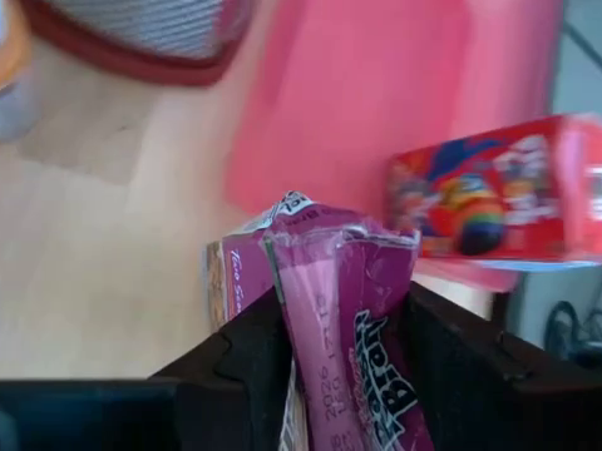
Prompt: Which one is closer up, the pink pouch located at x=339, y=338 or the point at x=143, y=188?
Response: the pink pouch located at x=339, y=338

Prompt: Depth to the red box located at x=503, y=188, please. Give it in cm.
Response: 22.1 cm

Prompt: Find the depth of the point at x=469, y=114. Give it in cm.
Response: 34.7 cm

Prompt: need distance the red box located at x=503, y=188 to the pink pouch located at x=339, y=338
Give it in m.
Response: 0.180 m

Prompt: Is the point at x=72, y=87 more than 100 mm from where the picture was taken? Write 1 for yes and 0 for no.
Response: 1

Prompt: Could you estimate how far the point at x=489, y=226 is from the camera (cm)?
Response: 22.7 cm

